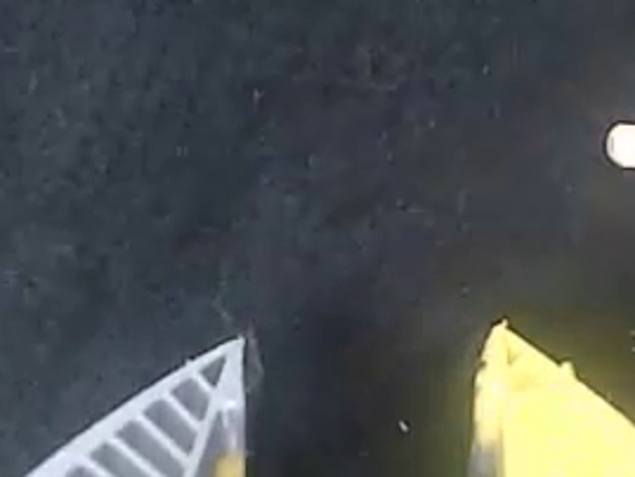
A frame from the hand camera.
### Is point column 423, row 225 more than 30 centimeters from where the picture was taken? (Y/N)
N

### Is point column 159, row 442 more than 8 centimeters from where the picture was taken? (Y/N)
Y

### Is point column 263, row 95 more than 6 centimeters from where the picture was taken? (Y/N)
Y

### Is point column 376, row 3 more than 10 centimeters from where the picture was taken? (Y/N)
Y

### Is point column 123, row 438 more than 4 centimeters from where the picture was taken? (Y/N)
Y

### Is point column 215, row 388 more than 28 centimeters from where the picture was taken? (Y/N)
N

